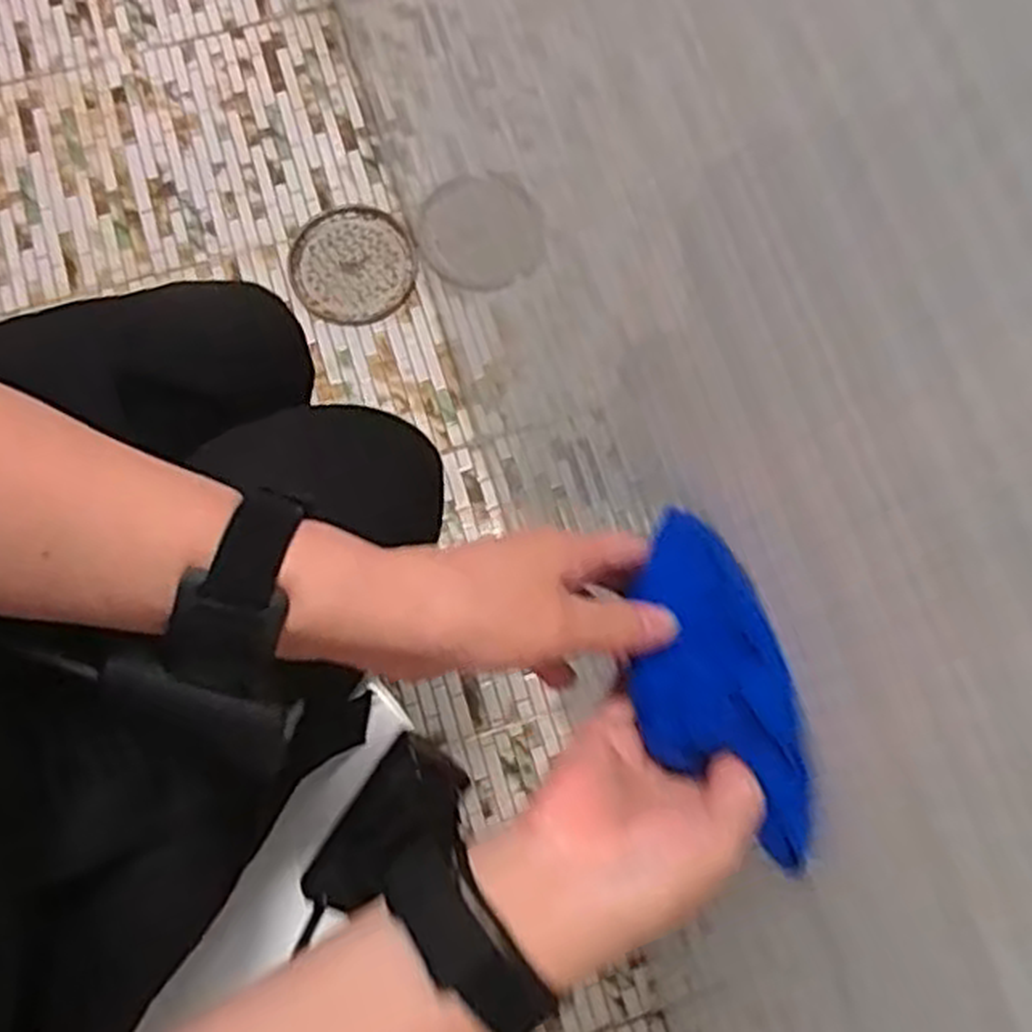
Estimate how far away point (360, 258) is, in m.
1.101
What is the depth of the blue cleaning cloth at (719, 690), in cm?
37.8
